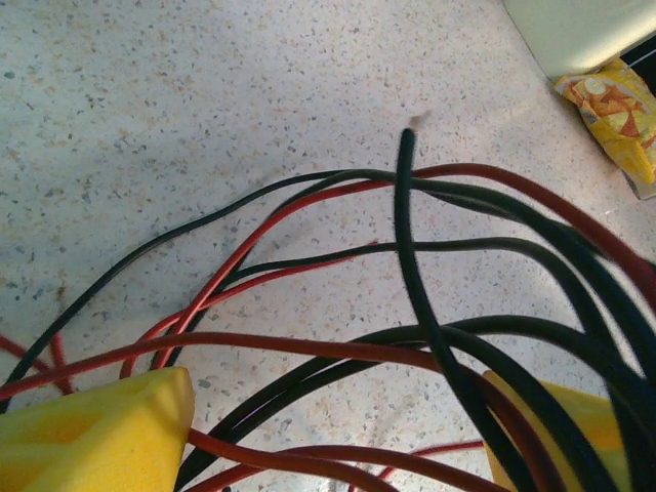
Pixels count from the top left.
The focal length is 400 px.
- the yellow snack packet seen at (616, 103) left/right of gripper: Right
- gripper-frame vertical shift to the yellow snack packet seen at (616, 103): 22 mm up
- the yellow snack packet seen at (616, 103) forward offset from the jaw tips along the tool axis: 341 mm
